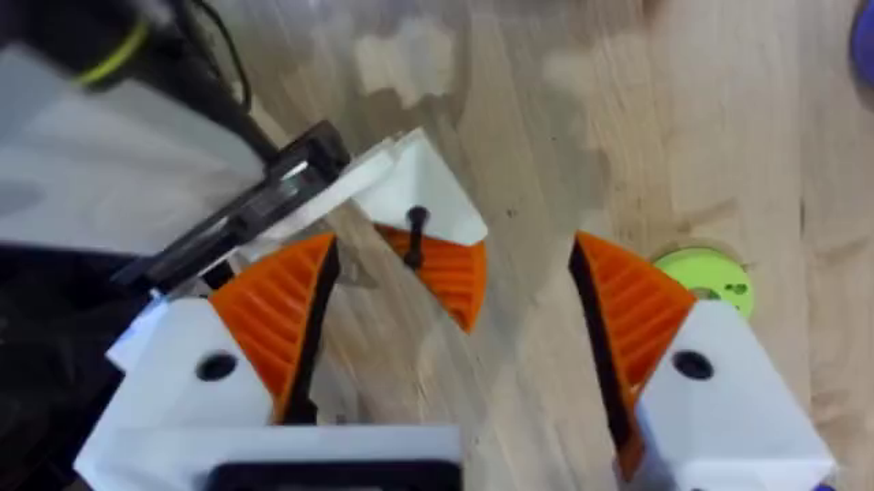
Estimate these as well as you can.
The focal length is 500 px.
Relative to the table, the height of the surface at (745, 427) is 31 cm.
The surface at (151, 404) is 31 cm above the table.
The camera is 37 cm above the table.
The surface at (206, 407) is 31 cm above the table.
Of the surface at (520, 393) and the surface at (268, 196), the surface at (520, 393) is lower.
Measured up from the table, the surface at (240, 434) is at 31 cm.
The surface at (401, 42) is 0 cm above the table.
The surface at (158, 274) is 20 cm above the table.
